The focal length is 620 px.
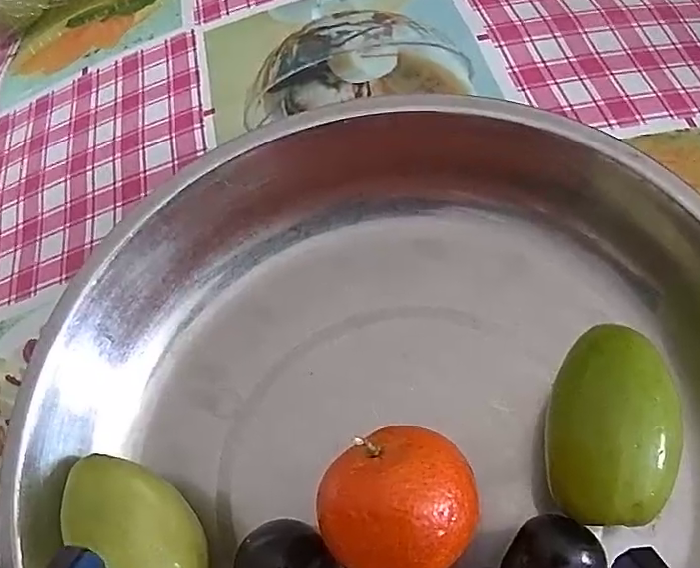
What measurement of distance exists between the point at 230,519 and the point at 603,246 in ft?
0.47

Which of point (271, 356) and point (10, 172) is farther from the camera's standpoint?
point (10, 172)

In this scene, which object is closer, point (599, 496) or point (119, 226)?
point (599, 496)

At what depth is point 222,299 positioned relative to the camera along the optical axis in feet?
0.67

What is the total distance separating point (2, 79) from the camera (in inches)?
12.01

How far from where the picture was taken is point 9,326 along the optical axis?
0.22 meters

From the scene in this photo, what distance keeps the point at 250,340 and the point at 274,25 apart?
0.16 metres

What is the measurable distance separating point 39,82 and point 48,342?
19.1 cm

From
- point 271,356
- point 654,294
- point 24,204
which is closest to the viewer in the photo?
point 654,294

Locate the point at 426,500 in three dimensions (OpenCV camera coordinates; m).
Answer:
(0.017, 0.048, 0.131)

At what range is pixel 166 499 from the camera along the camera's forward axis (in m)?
0.15

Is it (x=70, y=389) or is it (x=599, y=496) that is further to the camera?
(x=70, y=389)

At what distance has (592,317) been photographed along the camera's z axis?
17.8 centimetres

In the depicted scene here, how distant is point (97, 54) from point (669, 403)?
0.994ft

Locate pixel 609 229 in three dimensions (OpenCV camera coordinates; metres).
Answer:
(0.080, -0.019, 0.178)

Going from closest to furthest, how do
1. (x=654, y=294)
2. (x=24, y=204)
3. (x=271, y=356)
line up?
(x=654, y=294), (x=271, y=356), (x=24, y=204)

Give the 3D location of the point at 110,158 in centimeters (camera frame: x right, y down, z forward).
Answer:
(-10.4, -5.8, 25.2)

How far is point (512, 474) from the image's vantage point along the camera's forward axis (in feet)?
0.54

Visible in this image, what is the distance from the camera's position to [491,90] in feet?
0.76

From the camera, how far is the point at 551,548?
0.432ft

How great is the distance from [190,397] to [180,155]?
0.346ft

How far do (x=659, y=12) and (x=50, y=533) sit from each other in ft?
1.04

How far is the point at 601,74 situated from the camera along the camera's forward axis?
0.739ft
